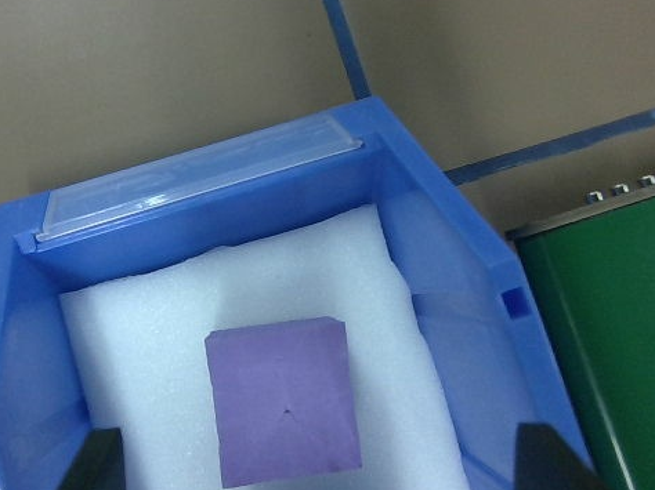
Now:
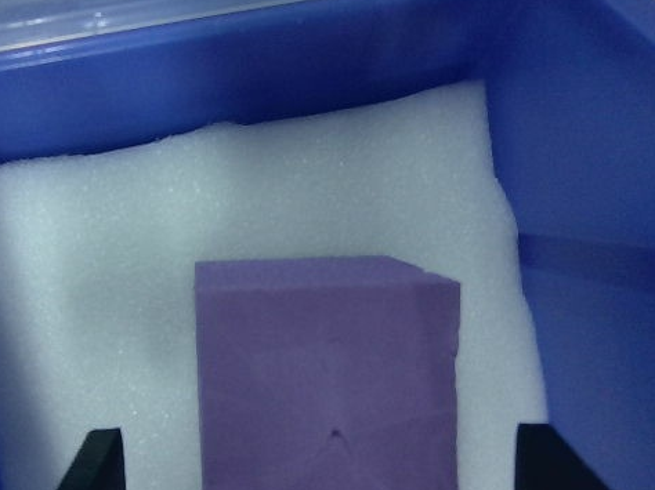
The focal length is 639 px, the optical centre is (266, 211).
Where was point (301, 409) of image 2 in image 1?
[266, 398]
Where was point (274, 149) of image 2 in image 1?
[252, 259]
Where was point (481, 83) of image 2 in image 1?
[374, 206]
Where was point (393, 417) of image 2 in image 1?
[316, 399]
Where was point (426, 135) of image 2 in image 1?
[344, 240]
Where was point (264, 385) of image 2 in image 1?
[245, 387]
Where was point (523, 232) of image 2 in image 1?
[413, 293]
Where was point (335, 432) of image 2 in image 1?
[286, 410]
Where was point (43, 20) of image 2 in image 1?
[115, 207]
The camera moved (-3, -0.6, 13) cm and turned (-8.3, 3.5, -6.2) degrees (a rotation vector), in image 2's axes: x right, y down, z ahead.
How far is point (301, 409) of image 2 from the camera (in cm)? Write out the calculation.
Match in image 1: (266, 398)
Lens distortion: small
Without the rotation = (266, 398) rotated by (8.3, -3.5, 6.2) degrees = (213, 298)
Parallax in y = 298 - 409 = -111 px
Pixels from centre = 298 - 211 = 87 px
Depth = (focal length * move down - pixels from centre * move ahead) / parallax = (639 * (-0.6) - 87 * 13) / (-111) = (-383.4 - 1131) / (-111) = -1514.4 / (-111) = 13.6 cm
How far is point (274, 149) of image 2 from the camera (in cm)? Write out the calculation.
Match in image 1: (252, 259)
Lens distortion: small
Without the rotation = (252, 259) rotated by (8.3, -3.5, 6.2) degrees = (213, 163)
Parallax in x = 213 - 274 = -61 px
Pixels from centre = 213 - 266 = -53 px
Depth = (focal length * move right - pixels from centre * move ahead) / parallax = (639 * (-3) - (-53) * 13) / (-61) = (-1917 - (-689)) / (-61) = -1228 / (-61) = 20.1 cm
